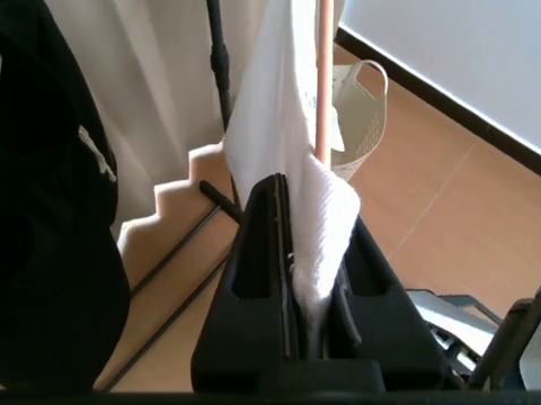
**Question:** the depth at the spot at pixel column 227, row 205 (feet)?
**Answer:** 4.4

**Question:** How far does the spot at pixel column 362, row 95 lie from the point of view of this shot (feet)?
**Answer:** 4.2

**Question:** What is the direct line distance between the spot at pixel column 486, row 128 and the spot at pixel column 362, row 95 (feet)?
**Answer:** 1.9

